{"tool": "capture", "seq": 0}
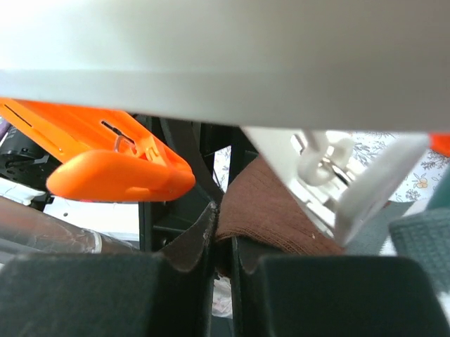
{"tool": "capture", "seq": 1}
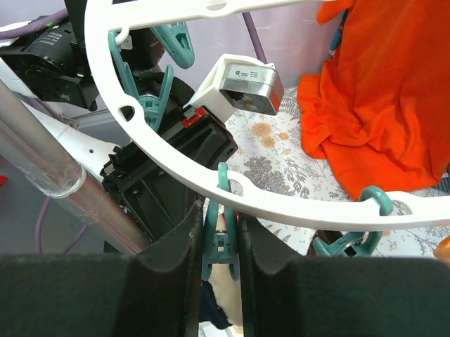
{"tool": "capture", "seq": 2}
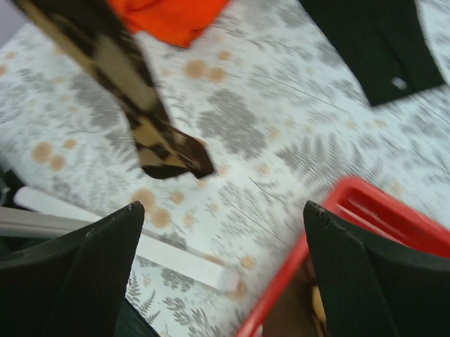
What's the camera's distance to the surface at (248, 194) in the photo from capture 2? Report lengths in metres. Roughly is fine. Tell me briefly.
Approximately 0.40 m.
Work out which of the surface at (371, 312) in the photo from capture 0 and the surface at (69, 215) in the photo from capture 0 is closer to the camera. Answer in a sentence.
The surface at (371, 312) in the photo from capture 0 is the nearer one.
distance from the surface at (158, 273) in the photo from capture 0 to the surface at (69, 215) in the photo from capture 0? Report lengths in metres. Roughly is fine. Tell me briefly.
Just about 0.45 m.
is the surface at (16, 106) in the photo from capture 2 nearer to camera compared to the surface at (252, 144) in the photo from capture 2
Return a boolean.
false
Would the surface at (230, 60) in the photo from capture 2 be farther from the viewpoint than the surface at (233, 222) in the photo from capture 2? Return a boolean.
true
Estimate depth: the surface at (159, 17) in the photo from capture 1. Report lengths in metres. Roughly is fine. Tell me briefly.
0.17 m or so.
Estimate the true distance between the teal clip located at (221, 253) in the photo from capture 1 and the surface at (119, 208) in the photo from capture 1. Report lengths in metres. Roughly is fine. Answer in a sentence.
That's roughly 0.09 m.
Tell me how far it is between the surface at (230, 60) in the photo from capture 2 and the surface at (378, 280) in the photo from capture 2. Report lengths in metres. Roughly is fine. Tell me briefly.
Roughly 0.45 m.
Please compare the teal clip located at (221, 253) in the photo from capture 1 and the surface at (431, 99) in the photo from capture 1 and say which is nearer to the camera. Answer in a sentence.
The teal clip located at (221, 253) in the photo from capture 1 is nearer.
